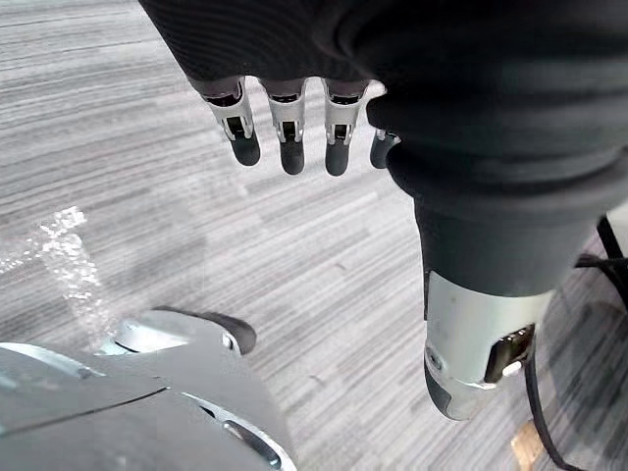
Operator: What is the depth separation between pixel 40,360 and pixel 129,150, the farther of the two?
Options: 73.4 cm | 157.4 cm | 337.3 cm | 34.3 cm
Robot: 34.3 cm
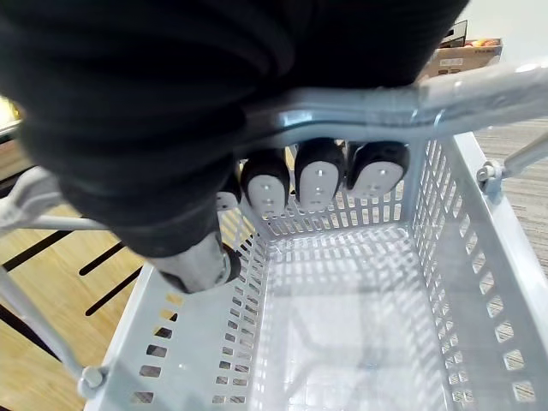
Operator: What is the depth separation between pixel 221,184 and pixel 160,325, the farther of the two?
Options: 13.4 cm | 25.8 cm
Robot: 13.4 cm
